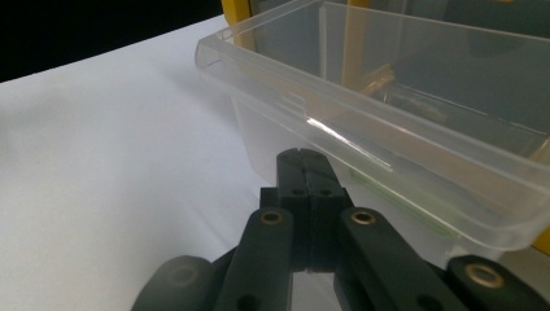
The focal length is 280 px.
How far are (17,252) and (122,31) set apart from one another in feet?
1.450

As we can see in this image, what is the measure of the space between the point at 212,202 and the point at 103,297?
0.074m

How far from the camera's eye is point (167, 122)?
0.256m

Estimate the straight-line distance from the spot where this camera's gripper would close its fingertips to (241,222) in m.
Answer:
0.072

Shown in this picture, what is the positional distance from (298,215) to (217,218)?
0.106 meters

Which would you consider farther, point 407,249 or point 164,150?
point 164,150

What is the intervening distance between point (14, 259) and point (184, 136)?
0.428 ft

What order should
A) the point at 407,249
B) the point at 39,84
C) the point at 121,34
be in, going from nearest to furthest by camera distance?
the point at 407,249, the point at 39,84, the point at 121,34

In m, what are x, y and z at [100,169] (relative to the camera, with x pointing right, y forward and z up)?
(-0.134, 0.216, -0.011)

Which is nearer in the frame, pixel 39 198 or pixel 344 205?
pixel 344 205

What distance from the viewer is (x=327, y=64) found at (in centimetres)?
20.8

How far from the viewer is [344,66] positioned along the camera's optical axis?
0.677 ft

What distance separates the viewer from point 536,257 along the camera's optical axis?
0.434 ft

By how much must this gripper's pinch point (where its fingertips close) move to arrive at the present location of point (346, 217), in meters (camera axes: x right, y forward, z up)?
(0.009, -0.043, -0.009)

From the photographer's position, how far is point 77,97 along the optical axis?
30.7 cm

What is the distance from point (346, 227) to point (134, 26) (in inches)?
22.32

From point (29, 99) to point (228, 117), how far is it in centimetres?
24.6

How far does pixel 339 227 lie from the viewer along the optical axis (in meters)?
0.070

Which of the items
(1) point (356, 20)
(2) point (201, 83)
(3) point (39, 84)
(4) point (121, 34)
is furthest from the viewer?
(4) point (121, 34)

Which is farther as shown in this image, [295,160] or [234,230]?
[234,230]

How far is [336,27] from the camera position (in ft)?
0.629

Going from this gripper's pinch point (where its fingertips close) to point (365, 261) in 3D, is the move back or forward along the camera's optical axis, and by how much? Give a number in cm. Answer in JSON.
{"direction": "back", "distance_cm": 5.6}

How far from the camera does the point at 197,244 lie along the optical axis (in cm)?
16.1

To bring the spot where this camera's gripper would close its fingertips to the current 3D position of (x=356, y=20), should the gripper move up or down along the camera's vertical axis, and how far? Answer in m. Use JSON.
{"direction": "up", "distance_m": 0.096}

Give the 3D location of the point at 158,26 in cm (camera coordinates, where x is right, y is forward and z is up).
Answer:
(-21.7, 52.6, 24.2)

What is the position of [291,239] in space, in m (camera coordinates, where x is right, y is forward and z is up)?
(0.004, 0.063, -0.019)

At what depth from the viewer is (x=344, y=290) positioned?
68 mm
